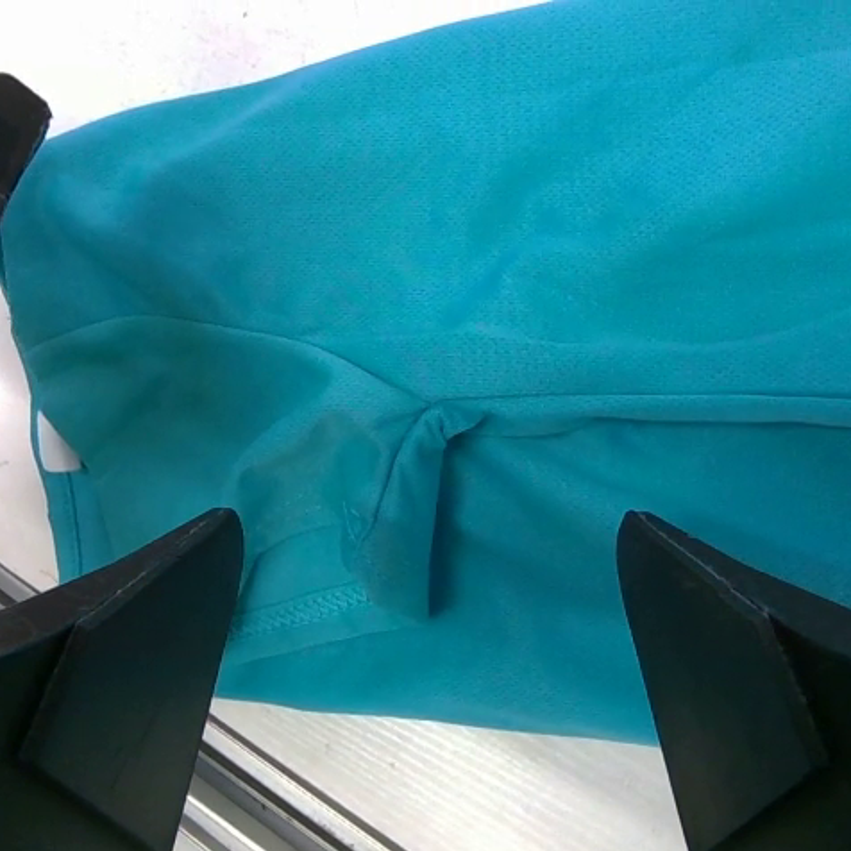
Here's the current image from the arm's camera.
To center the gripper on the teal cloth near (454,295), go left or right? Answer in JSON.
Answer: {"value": "right"}
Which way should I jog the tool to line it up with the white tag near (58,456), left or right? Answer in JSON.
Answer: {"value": "left"}
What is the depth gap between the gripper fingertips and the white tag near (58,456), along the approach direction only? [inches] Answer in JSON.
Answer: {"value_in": 3.3}
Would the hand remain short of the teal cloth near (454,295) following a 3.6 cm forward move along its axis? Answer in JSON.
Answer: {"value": true}
